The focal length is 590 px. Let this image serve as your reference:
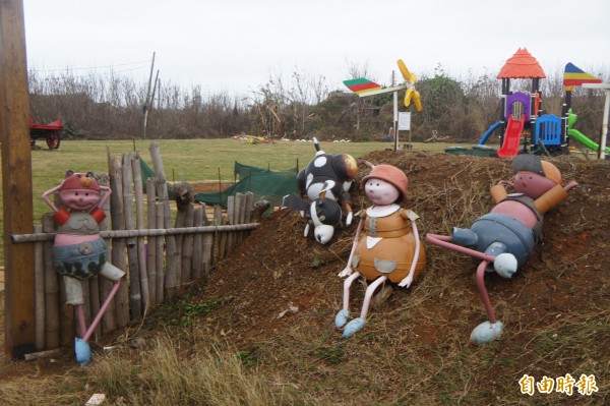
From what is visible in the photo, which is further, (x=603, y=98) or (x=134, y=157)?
(x=603, y=98)

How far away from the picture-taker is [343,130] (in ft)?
106

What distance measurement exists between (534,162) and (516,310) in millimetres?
1130

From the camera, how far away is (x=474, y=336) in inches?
143

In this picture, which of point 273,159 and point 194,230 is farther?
point 273,159

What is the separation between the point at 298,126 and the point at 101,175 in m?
29.2

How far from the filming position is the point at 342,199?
5512 mm

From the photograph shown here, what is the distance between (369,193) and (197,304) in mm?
1998

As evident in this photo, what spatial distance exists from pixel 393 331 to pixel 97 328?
8.47 feet

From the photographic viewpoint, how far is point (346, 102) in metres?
34.3

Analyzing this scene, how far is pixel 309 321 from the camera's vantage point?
448 centimetres

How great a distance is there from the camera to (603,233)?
4.21 metres

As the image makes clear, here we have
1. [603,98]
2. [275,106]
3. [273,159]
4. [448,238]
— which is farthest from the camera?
[275,106]

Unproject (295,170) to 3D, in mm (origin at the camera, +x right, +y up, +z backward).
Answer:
(-146, 490, -8883)

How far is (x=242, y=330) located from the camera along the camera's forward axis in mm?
4770

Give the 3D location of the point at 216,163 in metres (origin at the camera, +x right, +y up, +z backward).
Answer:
(-2.70, 1.20, -17.88)

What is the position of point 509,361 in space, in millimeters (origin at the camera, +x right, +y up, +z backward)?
(1180, -913, -3393)

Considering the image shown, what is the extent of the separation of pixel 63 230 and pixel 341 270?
89.0 inches

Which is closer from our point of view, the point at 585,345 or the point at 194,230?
the point at 585,345

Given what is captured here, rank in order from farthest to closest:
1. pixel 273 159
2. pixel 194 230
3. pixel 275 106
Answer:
pixel 275 106, pixel 273 159, pixel 194 230

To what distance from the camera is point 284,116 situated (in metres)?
33.0

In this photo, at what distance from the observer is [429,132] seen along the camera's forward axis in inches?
1164

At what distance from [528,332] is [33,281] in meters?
3.66
